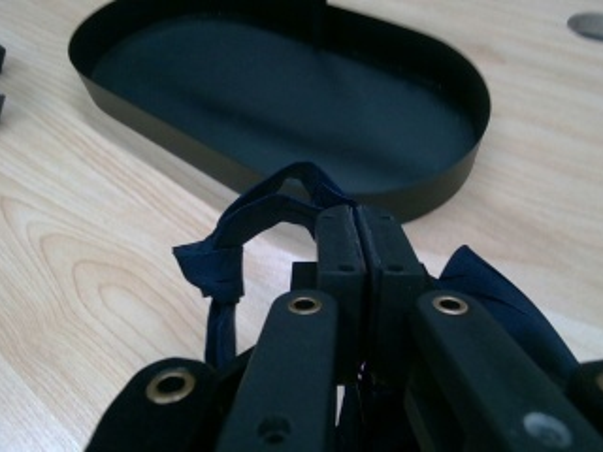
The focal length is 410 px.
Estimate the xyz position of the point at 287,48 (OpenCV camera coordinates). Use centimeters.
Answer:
(-1.1, -13.7, 31.5)

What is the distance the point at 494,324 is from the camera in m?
0.07

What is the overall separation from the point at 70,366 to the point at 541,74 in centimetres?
32.8

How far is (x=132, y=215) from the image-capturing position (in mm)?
225

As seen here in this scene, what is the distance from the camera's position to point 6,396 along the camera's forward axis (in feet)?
0.56

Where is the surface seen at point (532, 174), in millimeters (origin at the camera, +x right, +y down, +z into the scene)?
(128, -29, 221)

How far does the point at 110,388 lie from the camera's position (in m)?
0.17

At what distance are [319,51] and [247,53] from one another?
55 mm

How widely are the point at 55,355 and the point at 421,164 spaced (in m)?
0.20

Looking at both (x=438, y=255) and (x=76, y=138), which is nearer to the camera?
(x=438, y=255)

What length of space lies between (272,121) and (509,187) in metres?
0.15

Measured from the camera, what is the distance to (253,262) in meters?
0.20

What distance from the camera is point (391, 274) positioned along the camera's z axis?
0.08 metres

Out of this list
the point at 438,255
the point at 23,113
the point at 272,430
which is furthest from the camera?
the point at 23,113

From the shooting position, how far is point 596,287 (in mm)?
178

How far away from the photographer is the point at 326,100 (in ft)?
0.89

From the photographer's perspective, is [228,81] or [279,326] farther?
[228,81]
